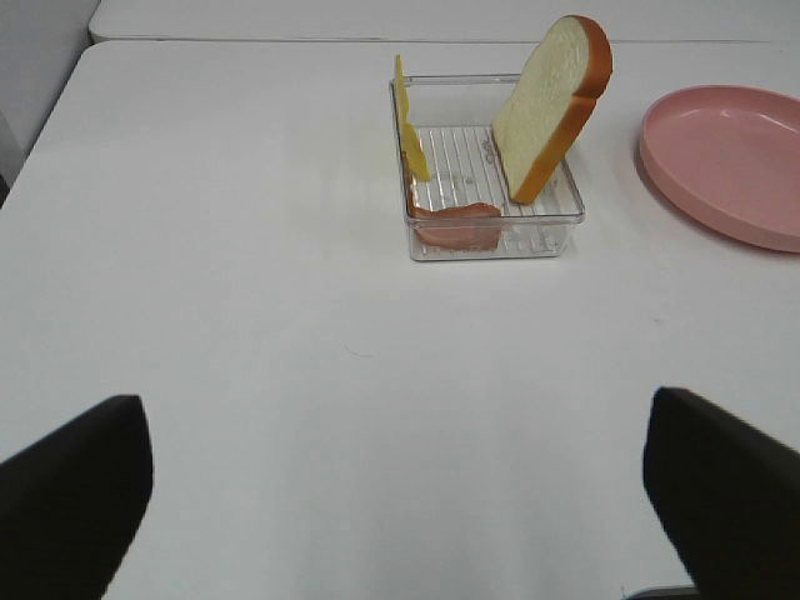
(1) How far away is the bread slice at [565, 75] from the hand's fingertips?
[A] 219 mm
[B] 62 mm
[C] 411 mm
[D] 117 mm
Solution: [C]
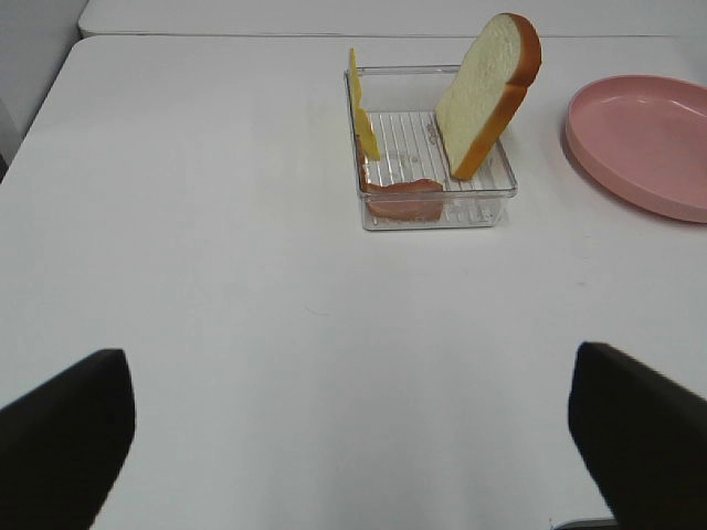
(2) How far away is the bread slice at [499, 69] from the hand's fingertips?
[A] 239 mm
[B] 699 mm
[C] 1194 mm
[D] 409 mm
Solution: [D]
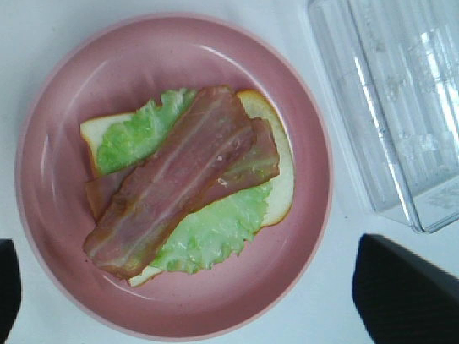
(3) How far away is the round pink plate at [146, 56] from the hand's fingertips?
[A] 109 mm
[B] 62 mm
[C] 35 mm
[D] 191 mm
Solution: [D]
